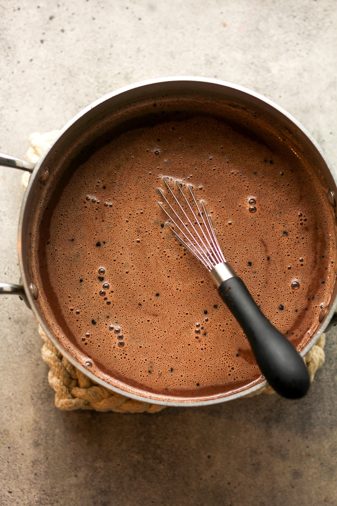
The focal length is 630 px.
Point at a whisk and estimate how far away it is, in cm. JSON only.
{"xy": [235, 294], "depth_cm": 52.5}
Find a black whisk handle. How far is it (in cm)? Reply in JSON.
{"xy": [266, 342], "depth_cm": 50.5}
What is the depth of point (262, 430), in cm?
67.1
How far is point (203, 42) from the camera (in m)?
0.694
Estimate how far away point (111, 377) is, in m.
0.611
